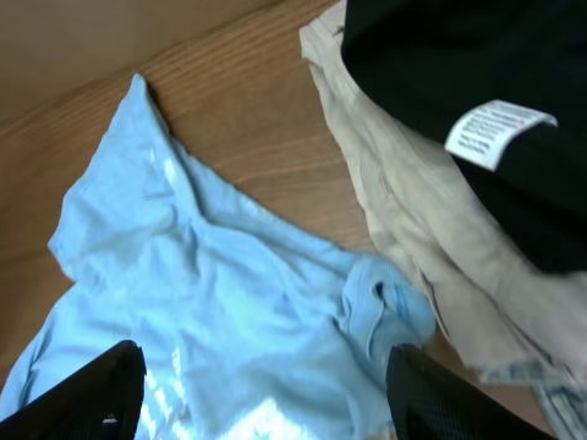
Tell me how much farther the gripper must advance to line up with the white tag.
A) 9 centimeters B) 3 centimeters C) 5 centimeters

A)

Is the target, the white tag, left or right of where the fingers are?
A) right B) left

A)

The gripper tips — how far from the blue fabric at (265, 317)?
A) 36 centimeters B) 64 centimeters C) 21 centimeters

C)

Up or down relative to the camera picture to get the arm pointing at the white tag?
A) down B) up

B)

